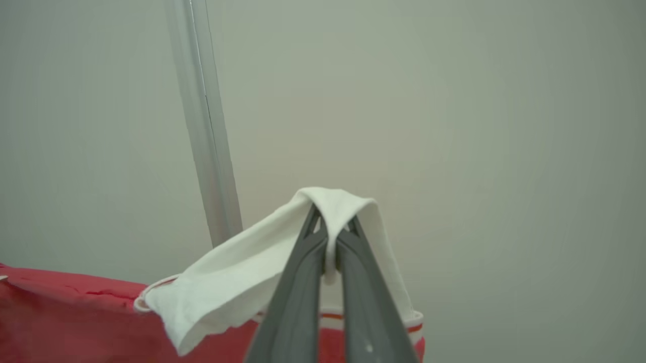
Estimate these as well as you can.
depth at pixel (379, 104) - 15.2 inches
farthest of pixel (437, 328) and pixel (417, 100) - Pixel (437, 328)
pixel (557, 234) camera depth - 14.9 inches
